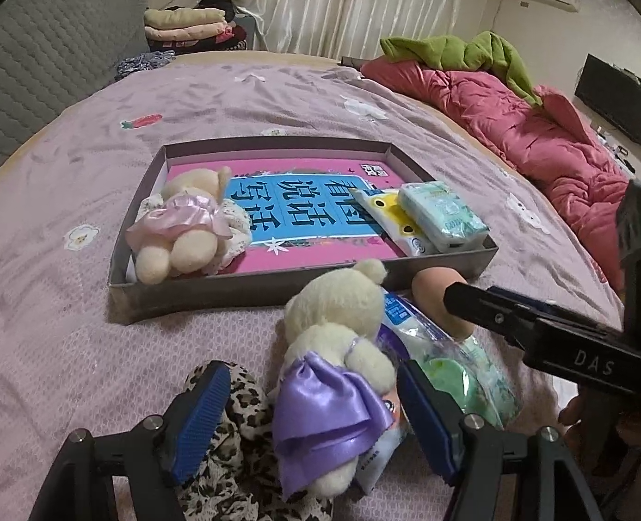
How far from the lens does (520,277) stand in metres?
0.265

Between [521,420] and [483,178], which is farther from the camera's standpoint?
[483,178]

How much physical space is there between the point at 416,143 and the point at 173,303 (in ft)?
1.477

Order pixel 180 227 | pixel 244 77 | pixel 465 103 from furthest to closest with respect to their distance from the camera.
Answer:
pixel 465 103, pixel 244 77, pixel 180 227

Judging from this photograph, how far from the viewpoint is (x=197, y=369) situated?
12.4cm

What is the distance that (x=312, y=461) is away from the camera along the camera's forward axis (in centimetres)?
7.6

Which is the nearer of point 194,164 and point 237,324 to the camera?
point 237,324

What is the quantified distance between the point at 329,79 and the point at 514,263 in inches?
28.95

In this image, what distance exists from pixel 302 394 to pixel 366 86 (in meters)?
0.812

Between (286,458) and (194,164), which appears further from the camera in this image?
(194,164)

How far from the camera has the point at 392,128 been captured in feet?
1.617

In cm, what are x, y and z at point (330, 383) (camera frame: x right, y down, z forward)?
(0.4, 4.2, 9.1)

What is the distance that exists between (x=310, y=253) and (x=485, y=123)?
0.819 metres

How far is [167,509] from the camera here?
0.037 metres

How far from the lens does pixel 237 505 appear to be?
0.250 ft

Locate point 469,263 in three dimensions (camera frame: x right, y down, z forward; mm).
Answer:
(127, 0, 218)

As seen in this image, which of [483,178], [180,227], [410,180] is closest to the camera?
[180,227]

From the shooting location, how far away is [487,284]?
0.232 metres

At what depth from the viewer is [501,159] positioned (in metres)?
0.664

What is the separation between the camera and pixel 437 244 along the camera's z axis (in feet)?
0.701

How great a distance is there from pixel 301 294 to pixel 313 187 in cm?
18.3

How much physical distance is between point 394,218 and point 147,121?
426mm

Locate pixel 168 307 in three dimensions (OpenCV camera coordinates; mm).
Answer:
(-92, 27, 153)
